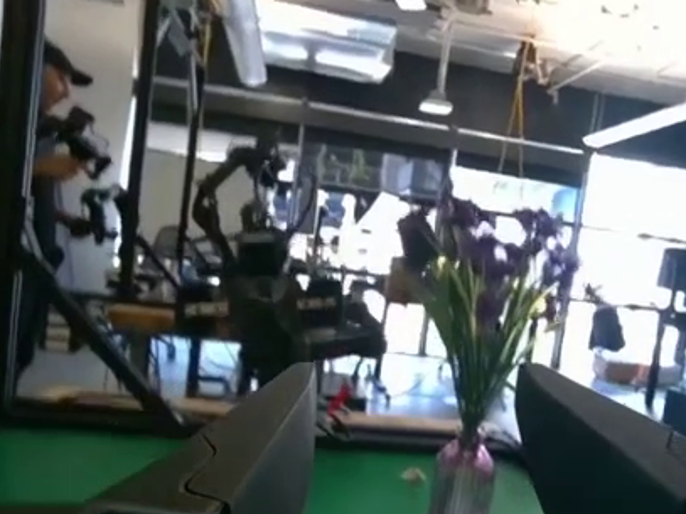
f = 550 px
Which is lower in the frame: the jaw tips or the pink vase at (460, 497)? The pink vase at (460, 497)
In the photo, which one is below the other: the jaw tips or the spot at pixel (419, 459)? The spot at pixel (419, 459)
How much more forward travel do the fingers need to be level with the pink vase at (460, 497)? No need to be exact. 0.31m
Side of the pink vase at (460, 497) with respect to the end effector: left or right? Right
